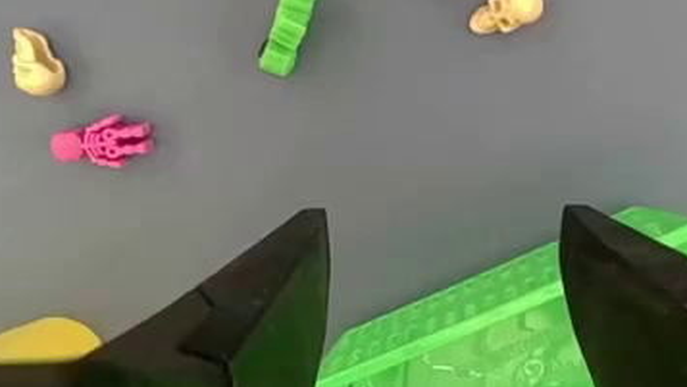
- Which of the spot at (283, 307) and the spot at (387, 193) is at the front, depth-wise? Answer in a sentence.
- In the comparison between the spot at (283, 307) and the spot at (387, 193), the closer to the camera is the spot at (283, 307).
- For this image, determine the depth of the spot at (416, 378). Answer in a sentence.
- Measured from the camera, the spot at (416, 378) is 25.2 centimetres away.
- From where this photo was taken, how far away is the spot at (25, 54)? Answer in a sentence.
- As far as I can tell, the spot at (25, 54) is 22.5 centimetres from the camera.
